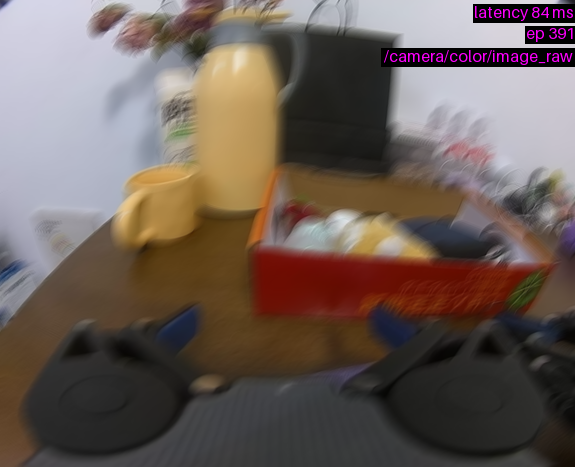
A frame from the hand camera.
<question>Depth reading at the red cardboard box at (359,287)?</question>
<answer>196 millimeters</answer>
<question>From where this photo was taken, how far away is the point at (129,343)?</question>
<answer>78 millimeters</answer>
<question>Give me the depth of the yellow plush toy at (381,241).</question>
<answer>192 millimeters</answer>
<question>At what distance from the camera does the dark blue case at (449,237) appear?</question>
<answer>224 millimeters</answer>
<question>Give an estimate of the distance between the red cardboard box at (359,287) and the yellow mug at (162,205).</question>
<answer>235 millimeters</answer>
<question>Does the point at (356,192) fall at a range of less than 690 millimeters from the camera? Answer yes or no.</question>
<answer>yes</answer>
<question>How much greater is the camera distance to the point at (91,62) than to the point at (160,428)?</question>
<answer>440 millimeters</answer>
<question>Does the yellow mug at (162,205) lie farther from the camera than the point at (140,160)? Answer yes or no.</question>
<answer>no</answer>
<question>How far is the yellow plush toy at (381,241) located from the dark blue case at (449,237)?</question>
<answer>92 millimeters</answer>
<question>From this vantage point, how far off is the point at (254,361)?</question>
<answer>182 millimeters</answer>
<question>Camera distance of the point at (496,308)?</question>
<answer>208 millimeters</answer>
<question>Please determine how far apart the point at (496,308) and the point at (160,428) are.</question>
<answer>298 millimeters</answer>
